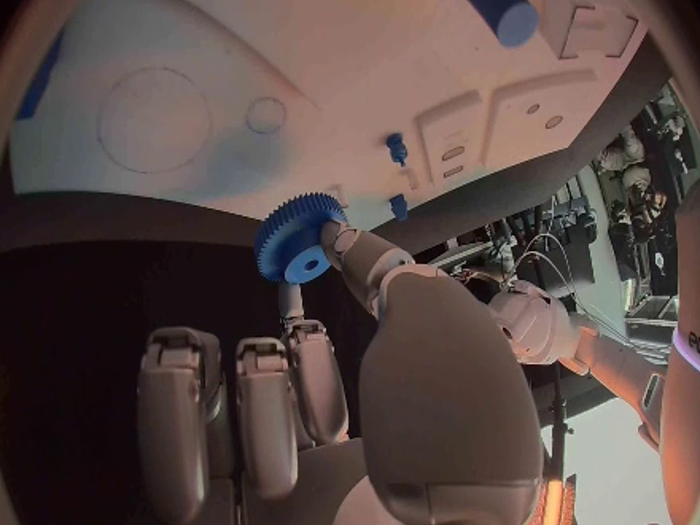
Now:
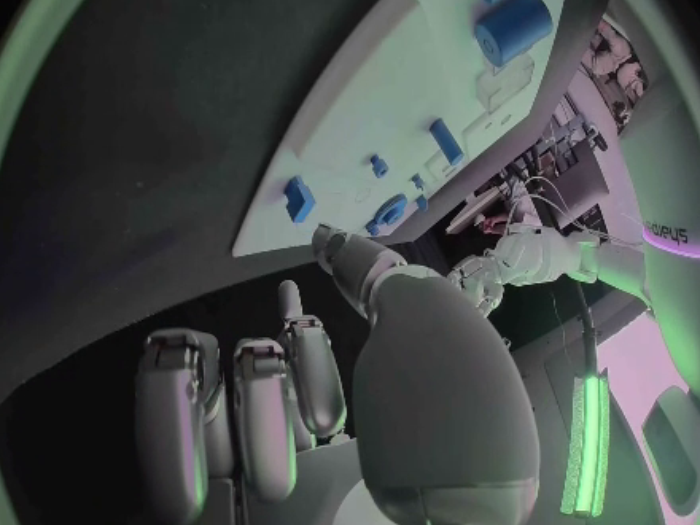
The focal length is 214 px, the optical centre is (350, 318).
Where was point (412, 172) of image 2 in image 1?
[392, 129]
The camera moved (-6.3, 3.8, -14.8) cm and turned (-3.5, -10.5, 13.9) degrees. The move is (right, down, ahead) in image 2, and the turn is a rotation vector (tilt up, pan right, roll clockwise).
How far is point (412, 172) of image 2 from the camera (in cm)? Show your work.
In image 1: (392, 129)
Lens distortion: too large to triangulate
Depth ≈ 27.2 cm
